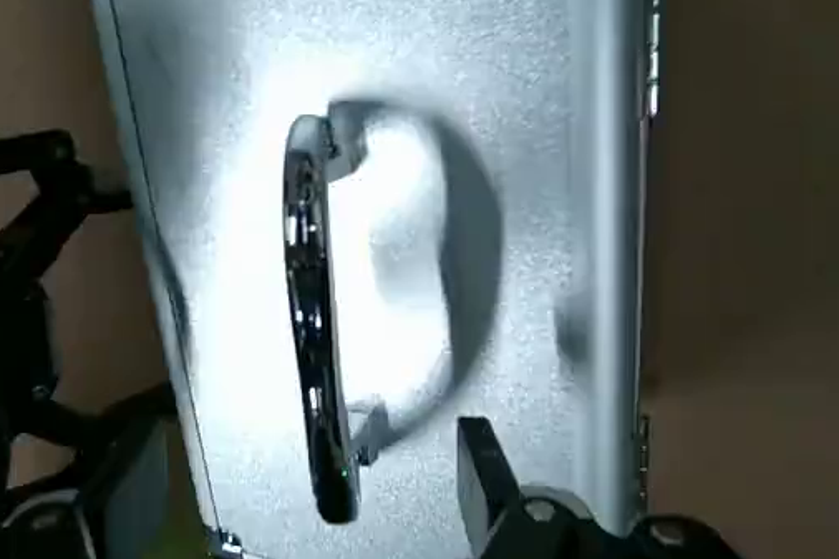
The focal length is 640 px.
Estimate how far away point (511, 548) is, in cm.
9.2
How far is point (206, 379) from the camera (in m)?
0.226
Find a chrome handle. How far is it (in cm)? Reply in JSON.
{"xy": [312, 325], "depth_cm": 14.9}
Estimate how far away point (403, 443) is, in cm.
20.1
